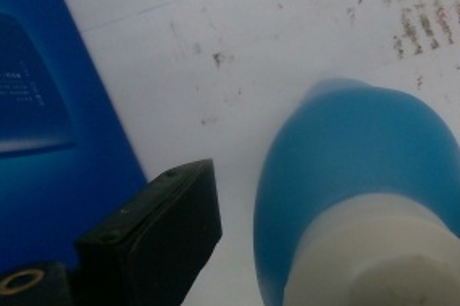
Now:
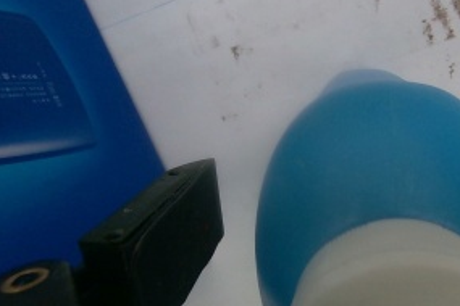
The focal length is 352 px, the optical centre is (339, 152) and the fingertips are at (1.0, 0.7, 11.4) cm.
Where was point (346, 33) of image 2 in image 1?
[323, 45]
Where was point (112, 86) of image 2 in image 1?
[91, 88]
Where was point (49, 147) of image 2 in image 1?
[32, 144]
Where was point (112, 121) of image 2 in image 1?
[92, 122]
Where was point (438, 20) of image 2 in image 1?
[407, 36]
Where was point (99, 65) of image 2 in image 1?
[79, 67]
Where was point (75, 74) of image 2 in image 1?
[55, 75]
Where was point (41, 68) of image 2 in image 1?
[24, 67]
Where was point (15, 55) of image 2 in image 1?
out of view
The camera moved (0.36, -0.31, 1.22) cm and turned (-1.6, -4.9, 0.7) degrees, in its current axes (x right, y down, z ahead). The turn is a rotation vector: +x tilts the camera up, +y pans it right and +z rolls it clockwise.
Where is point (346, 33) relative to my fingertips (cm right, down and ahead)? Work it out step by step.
Match in image 1: (323, 45)
Lens distortion: small
Without the rotation = (323, 45) rotated by (1.6, 4.9, -0.7) degrees = (352, 34)
Shift in x = 352 − 346 = 6 px, too small to triangulate
Depth ≈ 19.0 cm
Right of the camera = (x − centre x) × depth ÷ focal length = (346 − 339) × 19.0 ÷ 352 = 0.4 cm
Down from the camera = (y − centre y) × depth ÷ focal length = (33 − 152) × 19.0 ÷ 352 = -6.4 cm
Offset = (right, down, depth) − fingertips = (0.4, -6.4, 19.0) − (1.0, 0.7, 11.4) = (-0.6, -7.1, 7.6) cm
Between the fingers? no
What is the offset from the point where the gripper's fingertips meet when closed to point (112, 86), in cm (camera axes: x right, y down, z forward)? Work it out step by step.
Match in image 1: (91, 88)
Lens distortion: small
Without the rotation = (91, 88) rotated by (1.6, 4.9, -0.7) degrees = (132, 84)
Shift in x = 132 − 112 = 20 px
Pixels from centre = 132 − 339 = -207 px
Depth = (focal length × move right − pixels from centre × move ahead) ÷ shift = (352 × 0.36 − (-207) × 1.22) ÷ 20 = (126.72 − (-252.54)) ÷ 20 = 379.26 ÷ 20 = 19.0 cm
Right of the camera ≈ -12.4 cm
Down from the camera ≈ -3.6 cm
Offset = (right, down, depth) − fingertips = (-12.4, -3.6, 19.0) − (1.0, 0.7, 11.4) = (-13.4, -4.3, 7.6) cm
Between the fingers? no
